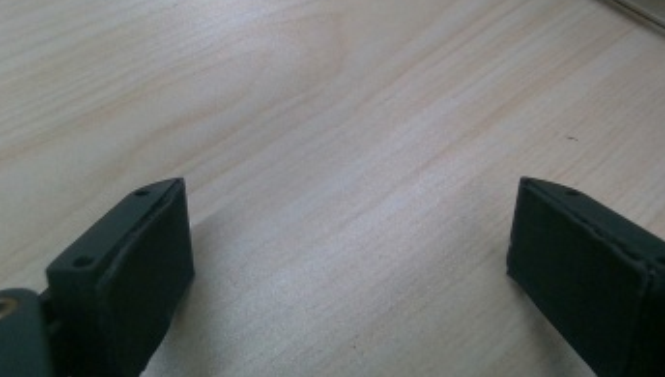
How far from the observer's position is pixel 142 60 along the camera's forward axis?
0.133 meters

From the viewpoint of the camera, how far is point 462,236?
0.363ft

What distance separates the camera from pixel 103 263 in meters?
0.061

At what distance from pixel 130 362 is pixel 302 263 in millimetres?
48

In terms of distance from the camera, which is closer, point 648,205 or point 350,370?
point 350,370

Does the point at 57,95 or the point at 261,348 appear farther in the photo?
the point at 57,95

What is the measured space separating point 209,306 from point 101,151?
5.6 centimetres

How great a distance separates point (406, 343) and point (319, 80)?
8.1 centimetres

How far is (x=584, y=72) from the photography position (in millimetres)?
139

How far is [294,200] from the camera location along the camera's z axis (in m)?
0.113

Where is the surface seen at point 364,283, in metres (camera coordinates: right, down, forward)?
(0.008, 0.023, 0.104)

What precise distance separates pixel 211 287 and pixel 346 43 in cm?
8.9

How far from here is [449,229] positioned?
0.112 meters

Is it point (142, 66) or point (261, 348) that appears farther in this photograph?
point (142, 66)

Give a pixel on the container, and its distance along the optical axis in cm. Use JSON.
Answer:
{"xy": [635, 2], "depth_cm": 15.1}

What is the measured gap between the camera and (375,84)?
133 millimetres

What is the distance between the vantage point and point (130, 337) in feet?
0.214

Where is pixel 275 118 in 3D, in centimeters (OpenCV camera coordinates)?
(-1.7, -2.1, 12.5)
